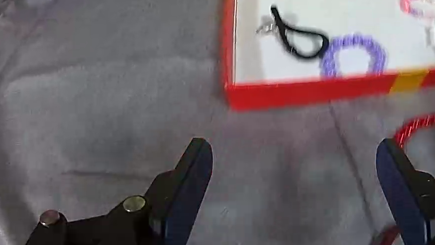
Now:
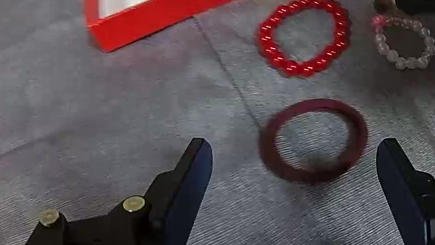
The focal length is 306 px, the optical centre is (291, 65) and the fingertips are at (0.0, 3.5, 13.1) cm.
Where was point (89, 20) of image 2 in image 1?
[221, 74]
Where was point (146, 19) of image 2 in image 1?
[286, 96]
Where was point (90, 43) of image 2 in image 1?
[215, 94]
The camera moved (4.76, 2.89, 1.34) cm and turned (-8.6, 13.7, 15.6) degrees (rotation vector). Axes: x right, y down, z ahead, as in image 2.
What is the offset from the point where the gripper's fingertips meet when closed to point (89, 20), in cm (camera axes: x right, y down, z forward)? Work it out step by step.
Same point in image 1: (221, 74)
Lens distortion: too large to triangulate
Depth by eye ≈ 17.9 cm
Right of the camera ≈ -14.1 cm
Down from the camera ≈ -3.2 cm
Offset = (right, down, depth) - fingertips = (-14.1, -3.2, 17.9) - (0.0, 3.5, 13.1) = (-14.1, -6.7, 4.8) cm
Would the fingertips close on that exact spot? no
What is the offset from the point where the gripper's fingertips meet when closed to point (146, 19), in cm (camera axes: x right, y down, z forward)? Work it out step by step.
Same point in image 1: (286, 96)
Lens distortion: too large to triangulate
Depth by eye ≈ 19.2 cm
Right of the camera ≈ -10.0 cm
Down from the camera ≈ -3.2 cm
Offset = (right, down, depth) - fingertips = (-10.0, -3.2, 19.2) - (0.0, 3.5, 13.1) = (-10.0, -6.7, 6.1) cm
Would the fingertips close on that exact spot? no
